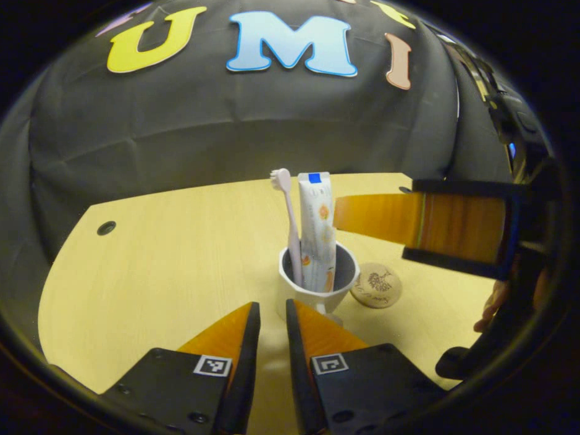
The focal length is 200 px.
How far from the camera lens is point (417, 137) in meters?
0.60

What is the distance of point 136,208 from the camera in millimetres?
399

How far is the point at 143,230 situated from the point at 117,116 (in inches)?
16.90

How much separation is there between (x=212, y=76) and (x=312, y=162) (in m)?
0.43

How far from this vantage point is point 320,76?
17.28 inches

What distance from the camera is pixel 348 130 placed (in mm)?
550

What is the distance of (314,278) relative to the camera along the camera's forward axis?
0.601 ft

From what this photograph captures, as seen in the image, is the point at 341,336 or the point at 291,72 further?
the point at 291,72

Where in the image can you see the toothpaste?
(317, 231)

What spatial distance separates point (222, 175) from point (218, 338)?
518 millimetres

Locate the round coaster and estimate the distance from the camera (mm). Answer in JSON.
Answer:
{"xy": [376, 285], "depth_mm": 284}

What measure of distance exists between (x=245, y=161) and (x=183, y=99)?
0.947 ft

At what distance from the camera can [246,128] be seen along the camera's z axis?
0.48 m

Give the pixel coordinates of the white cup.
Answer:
(317, 290)

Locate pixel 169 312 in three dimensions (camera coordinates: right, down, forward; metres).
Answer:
(-0.162, 0.153, 0.203)

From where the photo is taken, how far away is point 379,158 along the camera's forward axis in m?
0.62

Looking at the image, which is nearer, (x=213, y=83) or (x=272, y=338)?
(x=272, y=338)

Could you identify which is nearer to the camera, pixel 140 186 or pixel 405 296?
pixel 405 296

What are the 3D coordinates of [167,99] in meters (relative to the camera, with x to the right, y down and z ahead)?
(-0.331, -0.385, 0.375)

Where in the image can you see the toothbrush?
(290, 222)

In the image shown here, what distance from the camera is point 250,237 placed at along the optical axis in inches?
13.84
